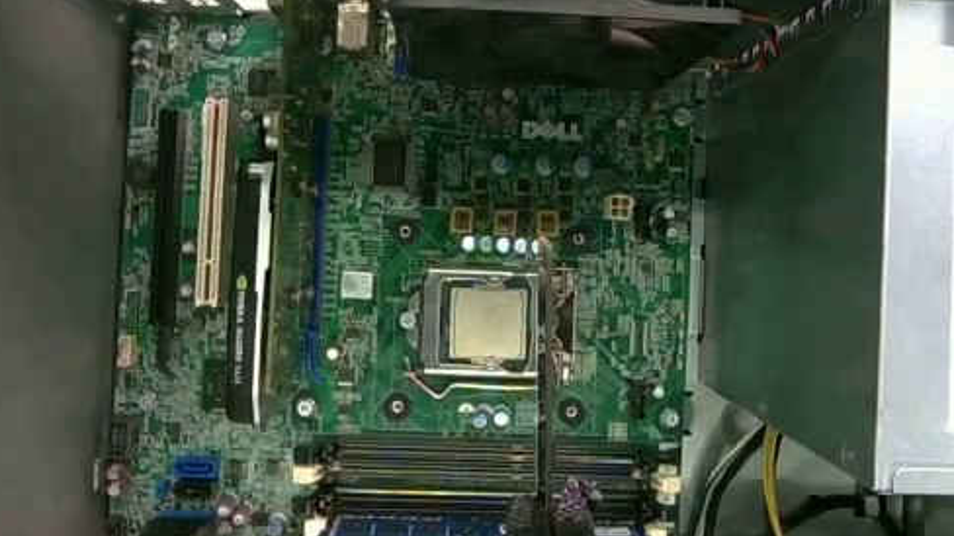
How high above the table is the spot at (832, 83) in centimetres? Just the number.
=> 12.0
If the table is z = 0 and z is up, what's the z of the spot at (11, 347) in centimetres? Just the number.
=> 8.1
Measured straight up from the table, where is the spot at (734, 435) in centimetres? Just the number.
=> 0.0
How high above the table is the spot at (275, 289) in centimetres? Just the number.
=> 8.2
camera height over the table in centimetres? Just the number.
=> 34.6
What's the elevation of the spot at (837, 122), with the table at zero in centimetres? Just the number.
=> 12.4
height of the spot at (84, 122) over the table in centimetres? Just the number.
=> 3.9
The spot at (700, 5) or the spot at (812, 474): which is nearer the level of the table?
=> spot at (812, 474)
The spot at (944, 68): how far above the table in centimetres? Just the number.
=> 15.1
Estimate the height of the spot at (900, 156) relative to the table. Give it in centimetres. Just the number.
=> 15.1
